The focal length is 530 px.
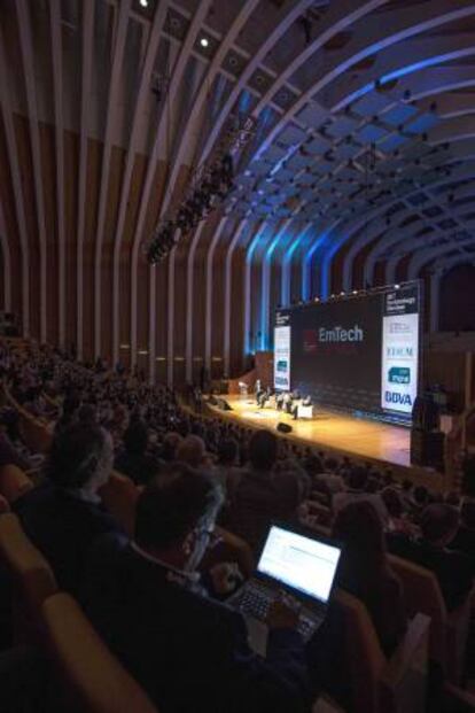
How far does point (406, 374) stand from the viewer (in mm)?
11094

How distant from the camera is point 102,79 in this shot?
47.2 ft

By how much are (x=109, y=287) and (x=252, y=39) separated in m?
9.87

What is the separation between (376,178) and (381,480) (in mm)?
12916

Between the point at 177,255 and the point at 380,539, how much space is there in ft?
63.3

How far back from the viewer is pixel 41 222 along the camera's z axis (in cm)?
1706

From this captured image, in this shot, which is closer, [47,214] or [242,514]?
[242,514]

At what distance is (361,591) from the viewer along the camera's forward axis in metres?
2.02

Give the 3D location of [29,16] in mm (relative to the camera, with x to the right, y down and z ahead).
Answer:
(-4854, -7916, 12344)

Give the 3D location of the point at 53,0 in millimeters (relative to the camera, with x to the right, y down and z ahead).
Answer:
(-3727, -7199, 10719)

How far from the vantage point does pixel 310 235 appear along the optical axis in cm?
2195

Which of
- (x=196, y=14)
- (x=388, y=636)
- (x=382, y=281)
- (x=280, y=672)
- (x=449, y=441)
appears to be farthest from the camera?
(x=382, y=281)

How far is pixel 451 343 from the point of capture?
17609 millimetres

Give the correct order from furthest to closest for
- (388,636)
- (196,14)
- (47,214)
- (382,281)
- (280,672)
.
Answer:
(382,281) → (47,214) → (196,14) → (388,636) → (280,672)

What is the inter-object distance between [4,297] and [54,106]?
22.4ft

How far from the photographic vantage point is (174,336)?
20641 mm

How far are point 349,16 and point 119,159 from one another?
8.83 m

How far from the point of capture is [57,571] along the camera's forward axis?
198cm

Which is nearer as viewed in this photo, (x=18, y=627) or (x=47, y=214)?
(x=18, y=627)

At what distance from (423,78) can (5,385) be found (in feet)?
35.9

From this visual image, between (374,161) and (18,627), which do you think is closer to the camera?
(18,627)

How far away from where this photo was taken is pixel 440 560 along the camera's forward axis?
2.73 metres

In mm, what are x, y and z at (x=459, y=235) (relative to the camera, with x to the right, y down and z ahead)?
(9851, -5346, 23500)
